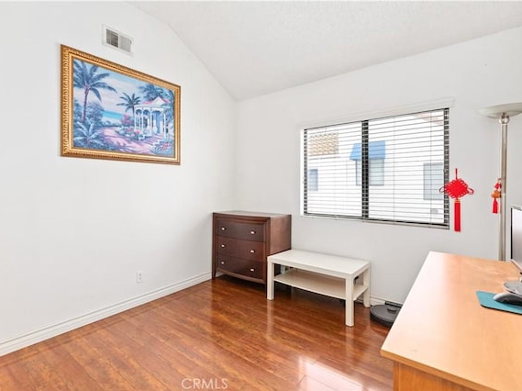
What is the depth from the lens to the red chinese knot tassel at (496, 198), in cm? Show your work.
Edge pixels: (497, 179), (496, 214)
Physical size parallel to the image plane ≈ 26.5 cm
Size in the image = sqrt((497 - 496)^2 + (214 - 179)^2) = 35 px
Focal length ≈ 270 px
Distance from the camera = focal length * physical size / size in the image = 270 * 26.5 / 35 = 204.4 cm
